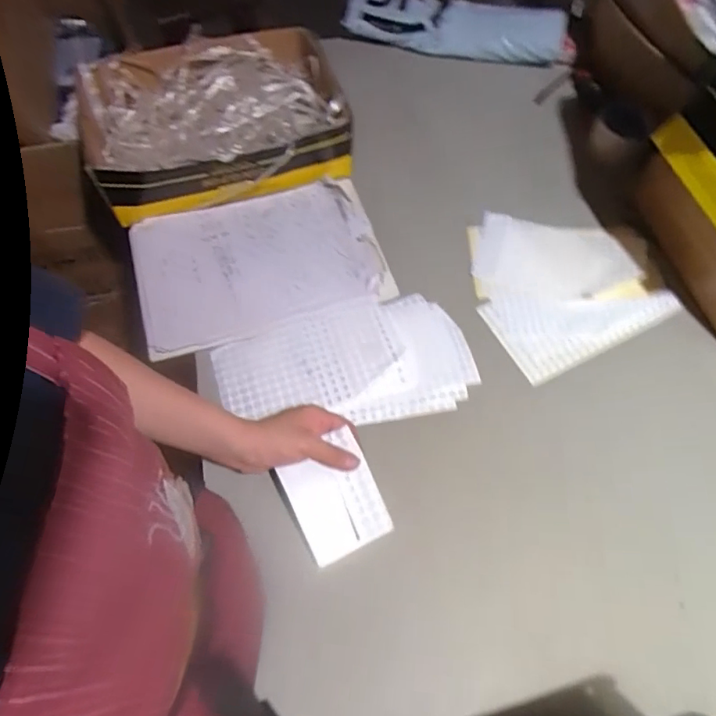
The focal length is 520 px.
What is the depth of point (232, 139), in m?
0.73
